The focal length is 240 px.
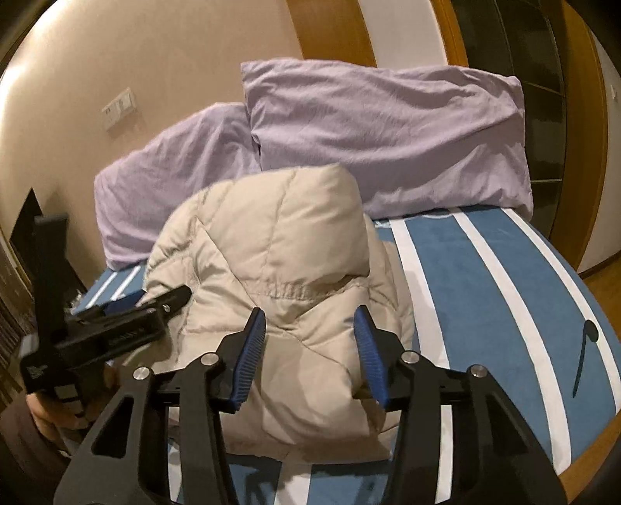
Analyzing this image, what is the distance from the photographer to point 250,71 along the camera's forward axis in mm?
397

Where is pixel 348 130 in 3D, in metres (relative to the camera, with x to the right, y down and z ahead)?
(0.067, -0.210, 0.376)

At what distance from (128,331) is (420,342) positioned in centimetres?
25.8

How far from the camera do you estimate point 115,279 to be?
0.518 meters

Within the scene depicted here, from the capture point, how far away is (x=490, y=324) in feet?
0.671

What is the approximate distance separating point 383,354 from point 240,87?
2.020 feet

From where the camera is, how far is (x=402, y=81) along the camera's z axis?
1.173ft

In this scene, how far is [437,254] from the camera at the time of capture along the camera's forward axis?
325 mm

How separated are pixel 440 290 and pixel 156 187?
60.6 cm

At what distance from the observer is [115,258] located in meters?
0.534

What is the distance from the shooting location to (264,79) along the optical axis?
389 mm

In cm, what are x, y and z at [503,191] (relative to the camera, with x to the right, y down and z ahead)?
(40.2, -12.5, 36.6)

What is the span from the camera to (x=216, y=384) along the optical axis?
64 mm

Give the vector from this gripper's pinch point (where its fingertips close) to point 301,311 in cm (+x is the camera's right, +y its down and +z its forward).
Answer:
(-0.6, -0.2, 0.5)

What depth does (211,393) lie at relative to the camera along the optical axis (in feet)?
0.197

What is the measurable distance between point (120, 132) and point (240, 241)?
768 mm

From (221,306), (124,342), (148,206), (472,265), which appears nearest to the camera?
(124,342)

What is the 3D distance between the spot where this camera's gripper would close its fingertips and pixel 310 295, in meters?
0.013

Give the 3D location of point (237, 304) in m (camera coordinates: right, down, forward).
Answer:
(-0.046, 0.033, 0.143)

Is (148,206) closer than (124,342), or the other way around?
(124,342)

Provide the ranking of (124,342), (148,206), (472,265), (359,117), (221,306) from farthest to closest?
(148,206), (359,117), (472,265), (221,306), (124,342)

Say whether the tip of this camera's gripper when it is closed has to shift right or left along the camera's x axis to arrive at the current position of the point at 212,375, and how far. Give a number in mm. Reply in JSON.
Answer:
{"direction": "left", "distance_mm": 33}

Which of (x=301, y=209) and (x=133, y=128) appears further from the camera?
(x=133, y=128)

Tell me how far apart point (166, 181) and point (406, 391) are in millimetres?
589

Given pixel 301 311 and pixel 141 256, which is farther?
pixel 141 256

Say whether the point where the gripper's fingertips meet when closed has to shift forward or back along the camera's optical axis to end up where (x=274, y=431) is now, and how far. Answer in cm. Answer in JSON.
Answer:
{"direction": "back", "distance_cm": 4.1}

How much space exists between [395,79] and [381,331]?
47.5 cm
